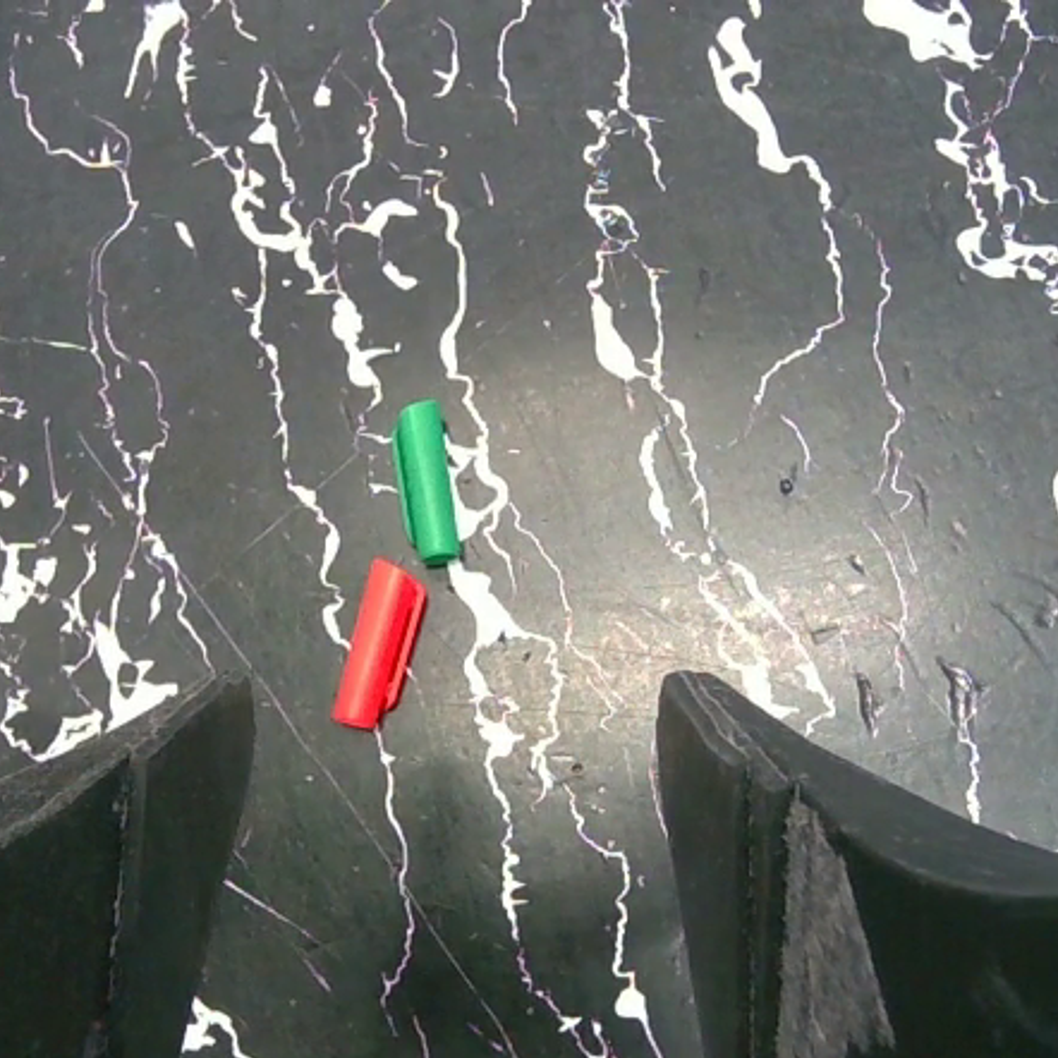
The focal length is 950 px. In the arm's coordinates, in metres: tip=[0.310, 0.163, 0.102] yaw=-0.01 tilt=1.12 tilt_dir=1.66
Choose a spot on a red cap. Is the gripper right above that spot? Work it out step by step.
Red cap: pixel (393, 604)
Spot straight below the gripper: (531, 731)
Gap right in the image ≈ -0.033 m
Gap up in the image ≈ 0.031 m
Image right, in the arm's axes = (cos(yaw), sin(yaw)) = (cos(-0.01), sin(-0.01)) = (1.000, -0.010)
Image up, in the arm's axes = (-sin(yaw), cos(yaw)) = (0.010, 1.000)
Move = gap right × image right + gap up × image up = -0.033 × (1.000, -0.010) + 0.031 × (0.010, 1.000) = (-0.033, 0.031) m
Target = tip + move = (0.310, 0.163) + (-0.033, 0.031) = (0.277, 0.194) m
Length of the move = √((-0.033)² + 0.031²) = 0.045 m
Lined up (within 0.02 m)? 0.045 ≥ 0.02, so no
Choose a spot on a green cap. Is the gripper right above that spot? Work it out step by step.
Green cap: pixel (420, 455)
Spot straight below the gripper: (531, 731)
Gap right in the image ≈ -0.027 m
Gap up in the image ≈ 0.070 m
Image right, in the arm's axes = (cos(yaw), sin(yaw)) = (cos(-0.01), sin(-0.01)) = (1.000, -0.010)
Image up, in the arm's axes = (-sin(yaw), cos(yaw)) = (0.010, 1.000)
Move = gap right × image right + gap up × image up = -0.027 × (1.000, -0.010) + 0.070 × (0.010, 1.000) = (-0.026, 0.070) m
Target = tip + move = (0.310, 0.163) + (-0.026, 0.070) = (0.284, 0.233) m
Length of the move = √((-0.026)² + 0.070²) = 0.075 m
Lined up (within 0.02 m)? 0.075 ≥ 0.02, so no
